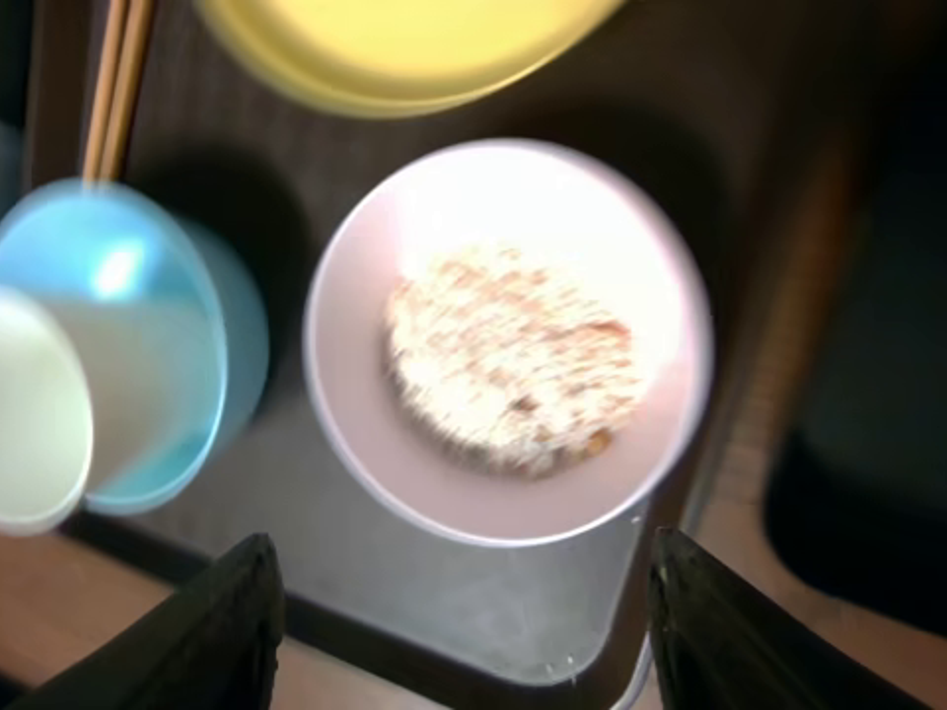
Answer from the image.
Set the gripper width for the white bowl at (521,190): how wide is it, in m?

Best guess: 0.134 metres.

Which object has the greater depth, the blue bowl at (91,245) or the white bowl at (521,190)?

The blue bowl is the farther one.

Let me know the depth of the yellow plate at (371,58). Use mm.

233 millimetres from the camera.

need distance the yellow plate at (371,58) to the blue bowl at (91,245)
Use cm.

About 13.0 centimetres apart.

